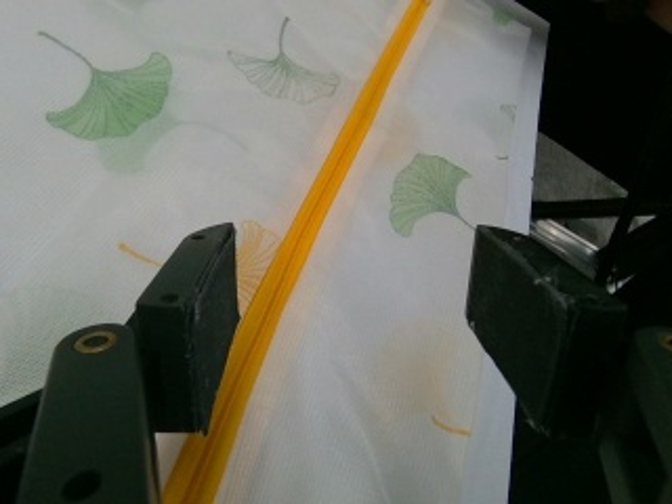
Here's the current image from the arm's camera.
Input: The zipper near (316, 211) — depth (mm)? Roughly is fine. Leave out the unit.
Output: 187
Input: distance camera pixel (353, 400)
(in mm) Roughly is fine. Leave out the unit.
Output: 155
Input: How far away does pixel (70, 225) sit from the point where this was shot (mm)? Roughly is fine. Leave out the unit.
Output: 144
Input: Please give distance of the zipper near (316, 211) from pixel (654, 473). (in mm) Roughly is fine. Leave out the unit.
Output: 141
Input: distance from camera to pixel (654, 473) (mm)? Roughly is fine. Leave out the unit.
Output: 64
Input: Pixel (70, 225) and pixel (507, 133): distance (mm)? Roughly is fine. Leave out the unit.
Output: 233
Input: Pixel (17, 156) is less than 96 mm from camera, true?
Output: no
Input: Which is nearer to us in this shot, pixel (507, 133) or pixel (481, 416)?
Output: pixel (481, 416)
